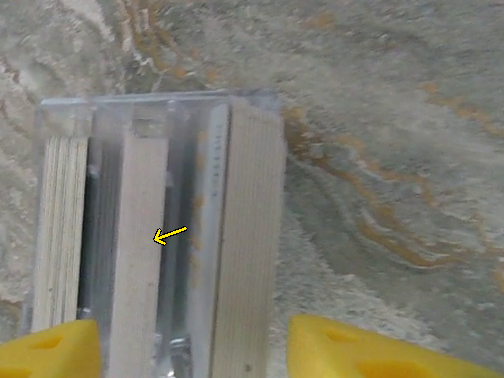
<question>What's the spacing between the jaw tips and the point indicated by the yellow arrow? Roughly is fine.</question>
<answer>36 mm.</answer>
